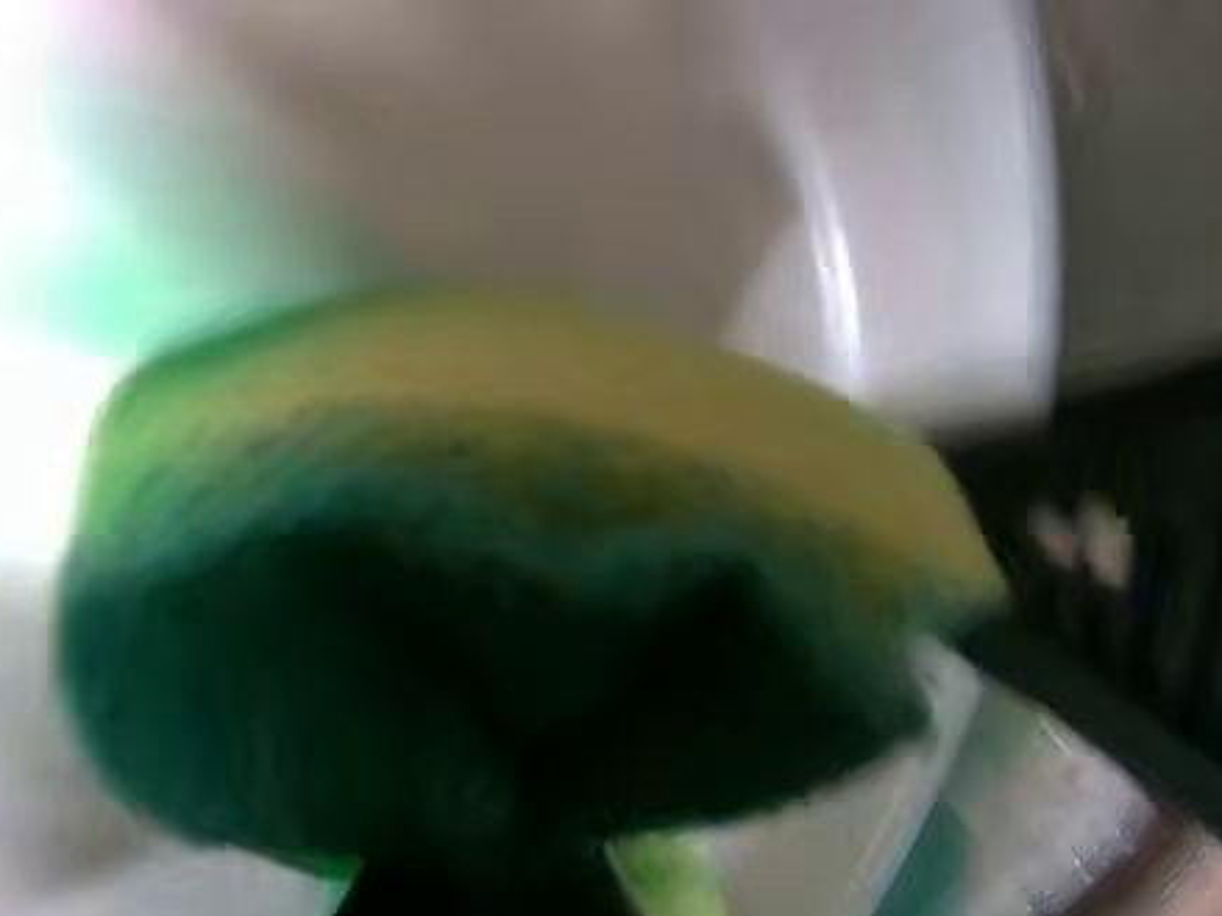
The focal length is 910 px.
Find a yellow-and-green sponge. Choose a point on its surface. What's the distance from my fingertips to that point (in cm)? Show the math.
Where the fingertips would meet: pixel (488, 823), depth ≈ 9.5 cm
Yellow-and-green sponge: pixel (494, 561), depth ≈ 8.9 cm
Ahead = object depth - fingertip depth = 8.9 - 9.5 = -0.6 cm
Right of the fingertips ≈ 0.1 cm
Down from the fingertips ≈ -2.8 cm
Straight-line distance = √(ahead² + right² + down²) = √((-0.6)² + 0.1² + (-2.8)²) = 2.9 cm
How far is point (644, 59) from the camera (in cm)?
8.5
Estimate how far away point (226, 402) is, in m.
0.083
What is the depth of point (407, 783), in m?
0.086
